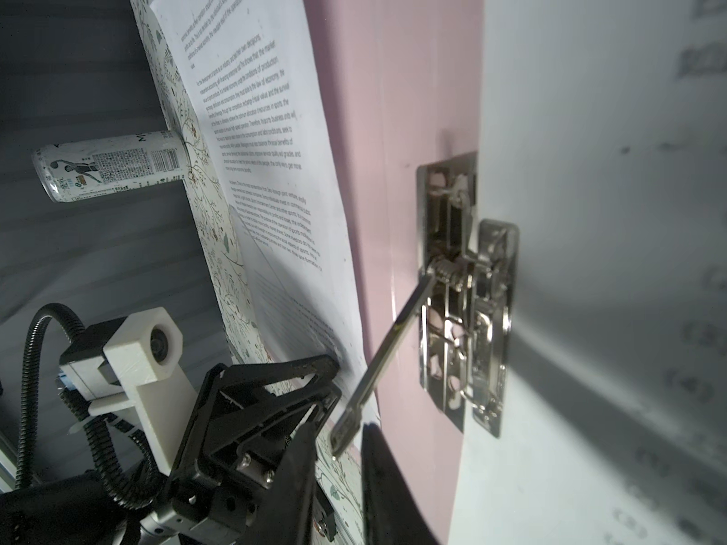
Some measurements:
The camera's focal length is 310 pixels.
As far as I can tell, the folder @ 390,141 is 10 centimetres from the camera.
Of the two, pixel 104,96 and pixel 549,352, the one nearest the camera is pixel 549,352.
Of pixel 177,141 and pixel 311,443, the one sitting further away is pixel 177,141.
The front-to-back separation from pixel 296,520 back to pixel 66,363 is 8 centimetres.
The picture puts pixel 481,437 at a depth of 12 centimetres.
